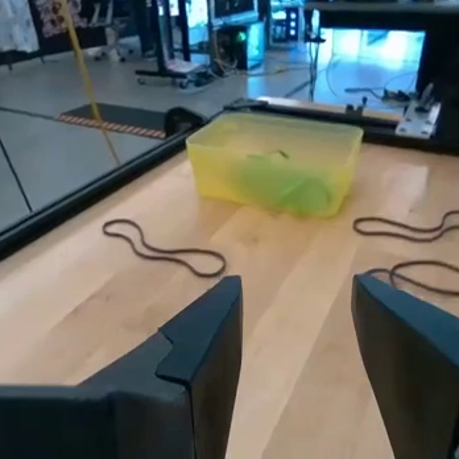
[request] Approach-axis distance from fingertips to the shallow yellow plastic basket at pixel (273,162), please. Report lengths in millimetres. Number only.
[reply] 351
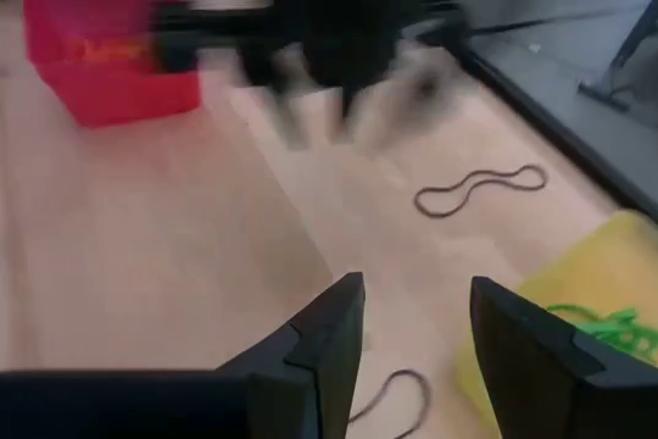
[request] Approach-axis distance from fingertips to the shallow yellow plastic basket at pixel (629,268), please. Report lengths in millimetres. Number only.
[reply] 217
